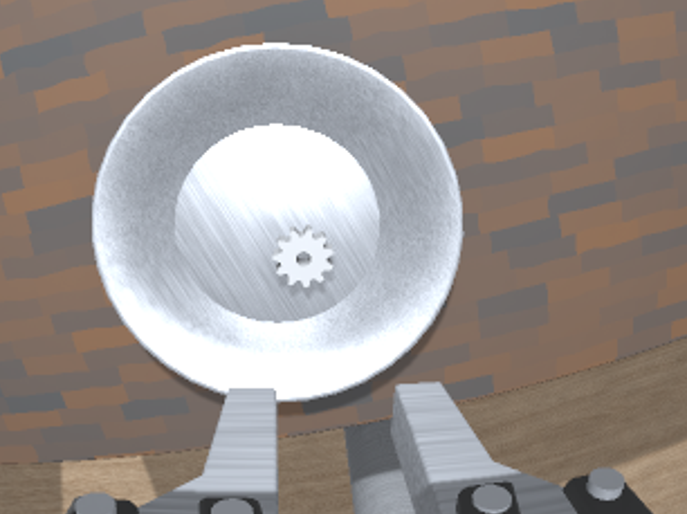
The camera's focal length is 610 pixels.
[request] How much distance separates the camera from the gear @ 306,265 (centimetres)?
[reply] Approx. 35.5 cm.
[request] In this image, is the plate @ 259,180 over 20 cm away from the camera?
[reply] Yes.
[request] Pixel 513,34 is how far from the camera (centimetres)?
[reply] Approx. 33.8 cm.
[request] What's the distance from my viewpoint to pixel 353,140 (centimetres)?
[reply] Approx. 34.3 cm.
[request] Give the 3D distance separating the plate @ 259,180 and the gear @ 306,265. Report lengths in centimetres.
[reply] Approx. 5.7 cm.
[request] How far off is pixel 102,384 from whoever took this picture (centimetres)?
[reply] Approx. 38.7 cm.
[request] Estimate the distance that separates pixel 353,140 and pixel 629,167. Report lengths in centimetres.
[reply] Approx. 18.6 cm.
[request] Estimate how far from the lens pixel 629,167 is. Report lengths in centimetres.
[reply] Approx. 37.0 cm.
